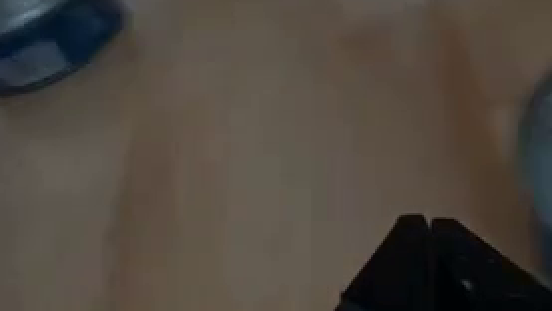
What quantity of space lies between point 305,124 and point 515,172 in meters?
0.084

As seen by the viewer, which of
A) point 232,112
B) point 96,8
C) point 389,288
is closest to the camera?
point 389,288

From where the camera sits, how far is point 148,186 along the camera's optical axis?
10.07 inches

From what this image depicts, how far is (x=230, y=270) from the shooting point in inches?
8.31

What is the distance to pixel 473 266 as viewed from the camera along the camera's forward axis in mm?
83

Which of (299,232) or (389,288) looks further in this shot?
(299,232)

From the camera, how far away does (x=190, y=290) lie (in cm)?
21.1

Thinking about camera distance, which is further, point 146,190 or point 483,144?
point 146,190

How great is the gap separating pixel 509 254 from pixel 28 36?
0.250 metres

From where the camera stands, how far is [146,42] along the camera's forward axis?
33.7 centimetres

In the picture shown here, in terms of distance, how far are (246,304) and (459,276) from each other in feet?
0.417

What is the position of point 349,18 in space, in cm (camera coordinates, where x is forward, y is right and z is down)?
(28.6, 3.4, -6.1)

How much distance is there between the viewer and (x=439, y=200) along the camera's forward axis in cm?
19.7

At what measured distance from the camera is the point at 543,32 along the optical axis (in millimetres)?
233

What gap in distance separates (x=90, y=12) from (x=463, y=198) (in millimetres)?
224

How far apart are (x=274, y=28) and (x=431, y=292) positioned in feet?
0.791

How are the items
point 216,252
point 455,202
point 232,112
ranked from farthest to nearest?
point 232,112 → point 216,252 → point 455,202

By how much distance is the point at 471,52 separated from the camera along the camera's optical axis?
0.241 meters

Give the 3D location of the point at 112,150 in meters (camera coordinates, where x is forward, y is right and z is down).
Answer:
(0.281, -0.066, -0.002)

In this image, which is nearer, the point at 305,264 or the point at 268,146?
the point at 305,264

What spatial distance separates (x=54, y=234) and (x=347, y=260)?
0.120m

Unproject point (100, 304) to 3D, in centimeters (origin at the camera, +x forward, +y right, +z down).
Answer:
(22.2, -5.6, 4.8)

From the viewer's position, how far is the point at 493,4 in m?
0.256
